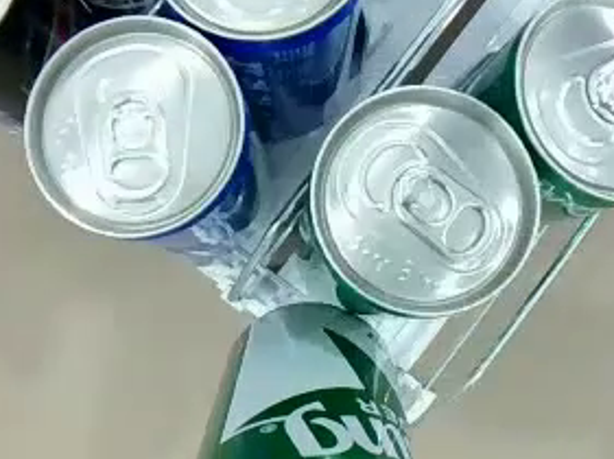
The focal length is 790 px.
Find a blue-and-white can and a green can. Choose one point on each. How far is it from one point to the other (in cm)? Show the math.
Blue-and-white can: pixel (140, 156), depth ≈ 17.2 cm
Green can: pixel (601, 86), depth ≈ 16.5 cm
Difference in the image plane ≈ 10.6 cm
Depth difference = 17.2 - 16.5 = 0.7 cm
Total distance = sqrt(difference in the image plane^2 + depth difference^2) = sqrt(10.6^2 + 0.7^2) = 10.6 cm
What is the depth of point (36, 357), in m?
0.323
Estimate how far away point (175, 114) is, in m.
0.172
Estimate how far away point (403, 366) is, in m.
0.311
